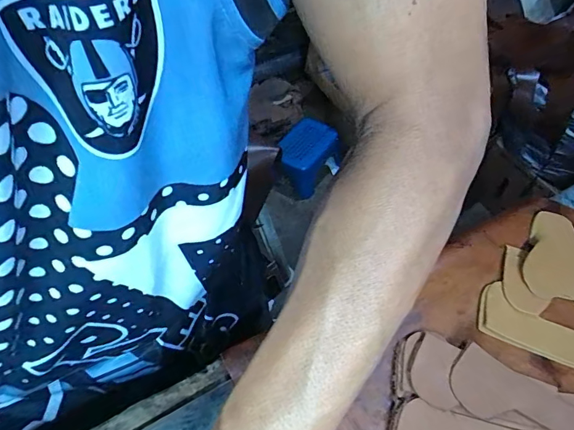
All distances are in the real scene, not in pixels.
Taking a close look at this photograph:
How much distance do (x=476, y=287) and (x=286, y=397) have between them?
0.282m

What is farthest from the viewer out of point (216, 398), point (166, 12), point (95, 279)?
point (216, 398)

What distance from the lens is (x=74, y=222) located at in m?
0.211

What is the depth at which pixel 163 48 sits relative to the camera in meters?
0.178

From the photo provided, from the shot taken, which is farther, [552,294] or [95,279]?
[552,294]

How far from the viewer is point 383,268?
7.43 inches

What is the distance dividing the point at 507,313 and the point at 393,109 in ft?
0.935

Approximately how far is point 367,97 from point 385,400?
264 mm

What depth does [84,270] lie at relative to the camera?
232 millimetres

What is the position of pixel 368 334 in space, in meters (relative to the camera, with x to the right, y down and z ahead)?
(0.039, 0.057, 0.192)

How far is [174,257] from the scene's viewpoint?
291mm

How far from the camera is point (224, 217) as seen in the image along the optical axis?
278 millimetres

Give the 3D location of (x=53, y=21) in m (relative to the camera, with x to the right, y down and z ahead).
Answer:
(-0.077, -0.065, 0.156)

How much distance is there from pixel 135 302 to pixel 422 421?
0.238 metres

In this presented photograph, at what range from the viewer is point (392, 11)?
16.0cm

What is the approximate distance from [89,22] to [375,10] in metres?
0.098

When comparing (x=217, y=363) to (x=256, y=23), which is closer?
(x=256, y=23)

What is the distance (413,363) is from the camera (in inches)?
13.51

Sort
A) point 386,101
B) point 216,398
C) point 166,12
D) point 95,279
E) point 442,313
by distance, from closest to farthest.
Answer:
point 166,12 → point 386,101 → point 95,279 → point 216,398 → point 442,313

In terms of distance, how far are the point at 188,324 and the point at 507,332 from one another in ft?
1.007

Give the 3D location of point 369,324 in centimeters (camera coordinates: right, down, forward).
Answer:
(3.9, 5.1, 19.1)

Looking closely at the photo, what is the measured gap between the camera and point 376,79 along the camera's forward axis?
0.182 m
